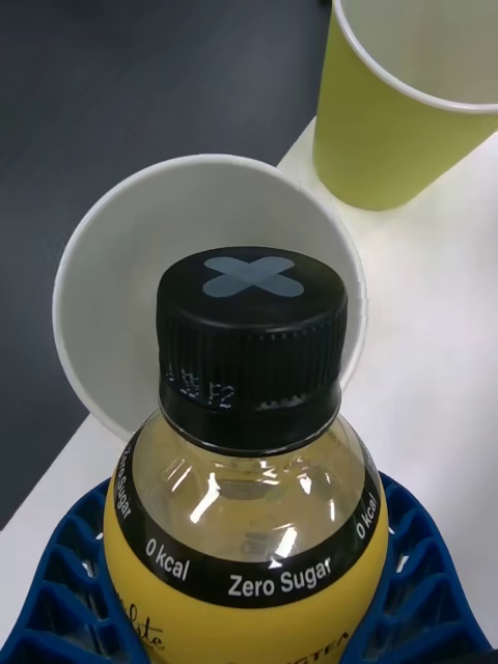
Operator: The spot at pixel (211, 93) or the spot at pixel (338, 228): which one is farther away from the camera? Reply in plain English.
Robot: The more distant is the spot at pixel (211, 93).
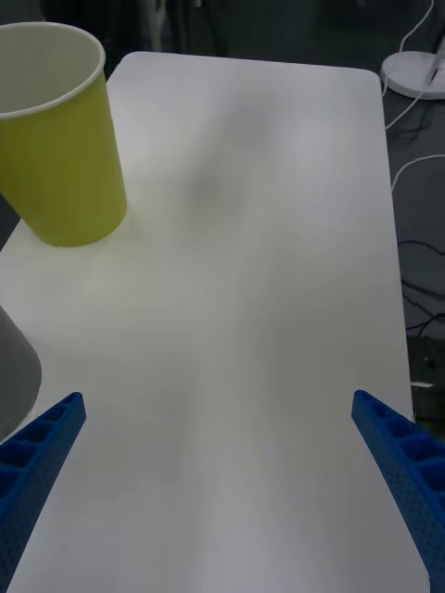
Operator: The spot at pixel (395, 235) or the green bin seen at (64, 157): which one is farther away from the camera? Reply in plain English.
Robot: The more distant is the spot at pixel (395, 235).
